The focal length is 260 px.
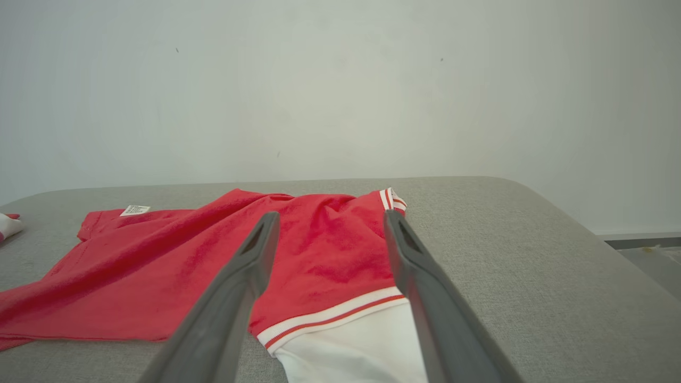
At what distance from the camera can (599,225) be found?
73.2 centimetres

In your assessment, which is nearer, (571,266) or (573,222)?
(571,266)

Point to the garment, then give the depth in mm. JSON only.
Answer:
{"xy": [314, 250], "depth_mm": 286}

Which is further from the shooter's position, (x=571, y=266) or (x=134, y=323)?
(x=571, y=266)

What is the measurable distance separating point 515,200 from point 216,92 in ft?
2.111

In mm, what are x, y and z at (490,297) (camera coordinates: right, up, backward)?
(141, -81, -243)

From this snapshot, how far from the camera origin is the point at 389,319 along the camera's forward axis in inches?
8.70

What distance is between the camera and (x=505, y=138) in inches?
24.63

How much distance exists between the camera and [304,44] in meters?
0.543

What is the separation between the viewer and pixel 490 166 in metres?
0.658

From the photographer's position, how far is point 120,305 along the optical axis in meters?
0.235

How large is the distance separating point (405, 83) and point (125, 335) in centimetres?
62.5

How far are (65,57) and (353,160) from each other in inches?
27.65

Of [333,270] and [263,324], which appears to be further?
[333,270]

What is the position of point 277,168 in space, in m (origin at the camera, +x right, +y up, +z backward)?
(-0.164, 0.110, -0.673)

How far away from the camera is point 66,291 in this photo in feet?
0.785

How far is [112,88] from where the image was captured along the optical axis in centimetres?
58.5

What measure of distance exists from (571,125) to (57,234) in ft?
3.329
